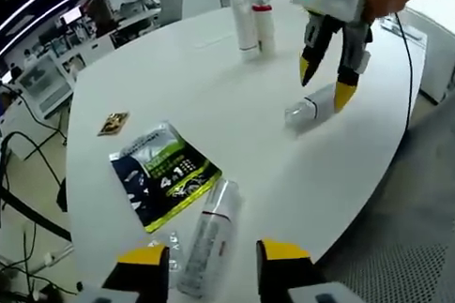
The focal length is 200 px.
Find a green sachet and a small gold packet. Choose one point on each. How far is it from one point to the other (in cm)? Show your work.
Green sachet: at (161, 173), depth ≈ 26.2 cm
Small gold packet: at (111, 123), depth ≈ 37.7 cm
Offset in the image plane ≈ 17.2 cm
Depth offset = 37.7 − 26.2 = 11.5 cm
Total distance = √(offset in the image plane² + depth offset²) = √(17.2² + 11.5²) = 20.7 cm
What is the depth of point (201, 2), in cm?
233.8
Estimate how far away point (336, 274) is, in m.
0.14
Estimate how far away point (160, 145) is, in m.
0.30
